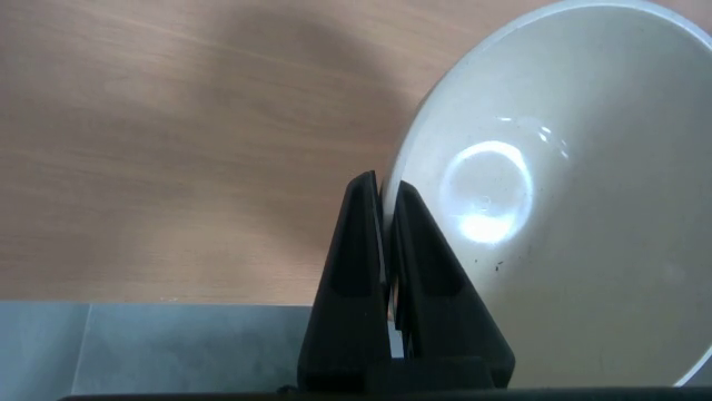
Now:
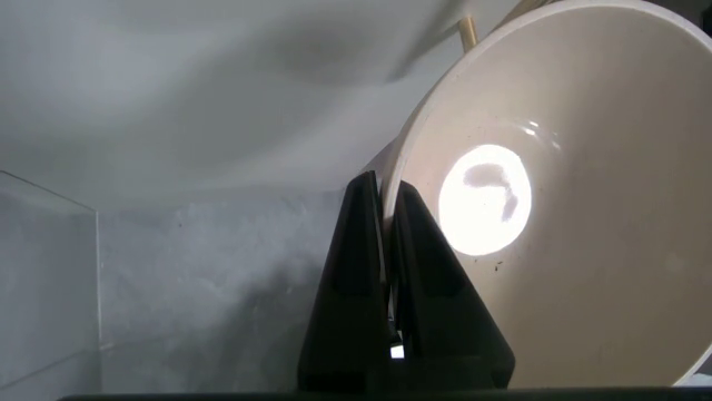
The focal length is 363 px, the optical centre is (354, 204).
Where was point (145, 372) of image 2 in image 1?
out of view
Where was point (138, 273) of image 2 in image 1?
[112, 337]
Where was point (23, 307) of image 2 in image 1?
[21, 375]
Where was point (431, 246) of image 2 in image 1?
on the gripper
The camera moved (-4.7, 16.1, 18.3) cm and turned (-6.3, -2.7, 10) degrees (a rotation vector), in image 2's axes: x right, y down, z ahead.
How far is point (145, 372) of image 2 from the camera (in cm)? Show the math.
In image 1: out of view, so can't triangulate
Estimated depth ≈ 63.3 cm
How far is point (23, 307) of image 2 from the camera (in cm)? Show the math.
In image 1: (21, 375)
Lens distortion: small
Corrected for the turn = (21, 375) rotated by (6.3, 2.7, -10) degrees = (94, 371)
Shift in x = 94 - 23 = 71 px
Pixels from centre = 94 - 354 = -260 px
Depth = (focal length × move right - pixels from centre × move ahead) / shift = (363 × (-4.7) - (-260) × 18.3) / 71 = (-1706.1 - (-4758)) / 71 = 3051.9 / 71 = 43.0 cm
